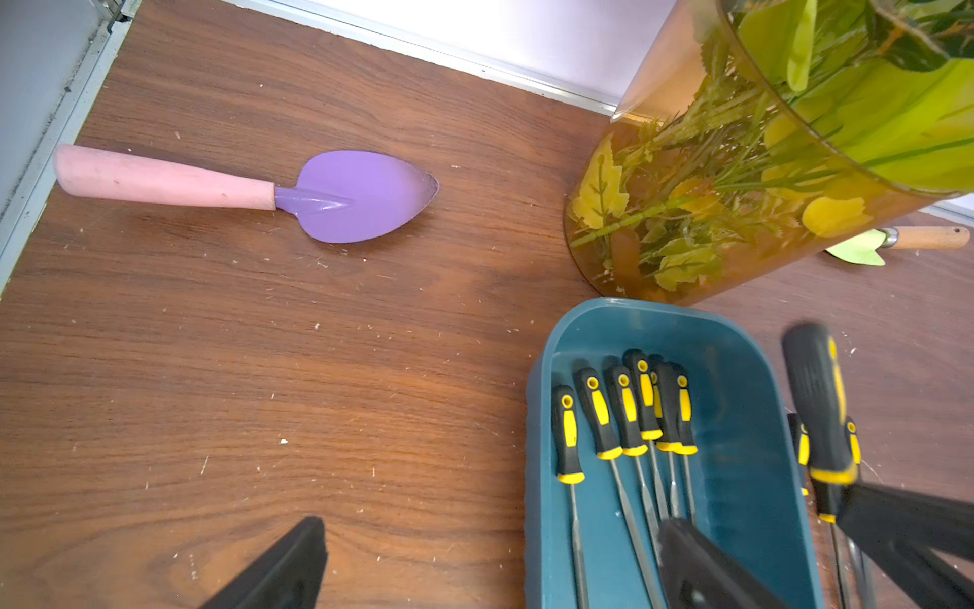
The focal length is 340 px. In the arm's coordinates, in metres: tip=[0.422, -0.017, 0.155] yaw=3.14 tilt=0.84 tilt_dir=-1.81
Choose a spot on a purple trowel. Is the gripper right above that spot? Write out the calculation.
Purple trowel: pixel (360, 193)
Going straight down, the gripper lands at: (434, 485)
Gap right in the picture ~ -0.065 m
Gap up in the picture ~ 0.194 m
Picture right, in the arm's axes = (cos(yaw), sin(yaw)) = (cos(3.14), sin(3.14)) = (-1.000, 0.002)
Picture up, in the arm's axes = (-sin(yaw), cos(yaw)) = (-0.002, -1.000)
Move = gap right * picture right + gap up * picture up = -0.065 * (-1.000, 0.002) + 0.194 * (-0.002, -1.000) = (0.065, -0.194) m
Target = tip + move = (0.422, -0.017) + (0.065, -0.194) = (0.487, -0.211) m
Length of the move = sqrt(0.065**2 + (-0.194)**2) = 0.205 m
Lined up (within 0.02 m)? 0.205 >= 0.02, so no
